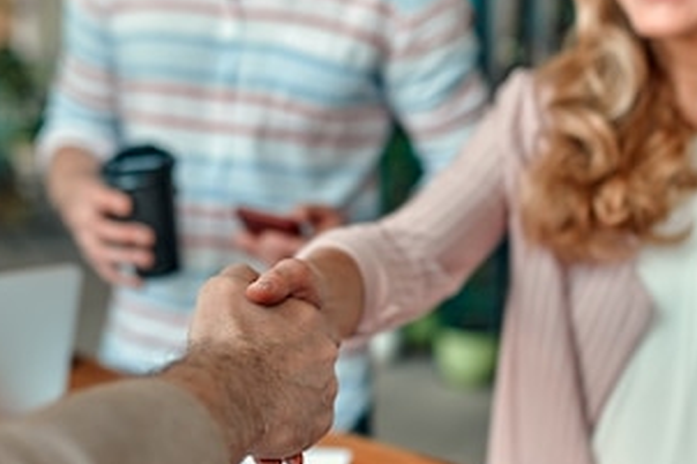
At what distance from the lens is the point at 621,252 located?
1.92m

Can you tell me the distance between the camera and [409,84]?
8.29 ft

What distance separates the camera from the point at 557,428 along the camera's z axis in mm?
1947

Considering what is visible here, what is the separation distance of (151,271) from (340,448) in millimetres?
398

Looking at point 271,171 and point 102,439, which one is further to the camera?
point 271,171

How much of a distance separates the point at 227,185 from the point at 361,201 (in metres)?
0.28

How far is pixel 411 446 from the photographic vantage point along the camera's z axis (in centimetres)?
455

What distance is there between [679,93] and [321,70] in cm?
74

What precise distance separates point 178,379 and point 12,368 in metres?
0.82

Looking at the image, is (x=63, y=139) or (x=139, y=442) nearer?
(x=139, y=442)

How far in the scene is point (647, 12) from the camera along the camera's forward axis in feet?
6.18

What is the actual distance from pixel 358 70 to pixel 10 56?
172 inches

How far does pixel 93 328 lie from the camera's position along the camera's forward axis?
573 cm

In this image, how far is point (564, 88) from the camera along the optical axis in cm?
198

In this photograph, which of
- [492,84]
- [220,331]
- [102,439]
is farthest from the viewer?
[492,84]

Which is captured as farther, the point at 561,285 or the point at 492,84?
the point at 492,84

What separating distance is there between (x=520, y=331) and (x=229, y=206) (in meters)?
0.76

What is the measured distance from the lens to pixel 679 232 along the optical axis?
191cm

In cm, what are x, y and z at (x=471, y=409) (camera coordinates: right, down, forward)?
(45, 65, 487)

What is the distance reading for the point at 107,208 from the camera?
2.04 m

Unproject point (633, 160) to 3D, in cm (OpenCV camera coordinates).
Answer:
(41, -10, 192)

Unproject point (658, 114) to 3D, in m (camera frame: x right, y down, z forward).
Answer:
(0.45, -0.17, 1.96)

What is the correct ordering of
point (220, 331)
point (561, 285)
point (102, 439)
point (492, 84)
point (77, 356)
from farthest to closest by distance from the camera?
point (492, 84)
point (77, 356)
point (561, 285)
point (220, 331)
point (102, 439)
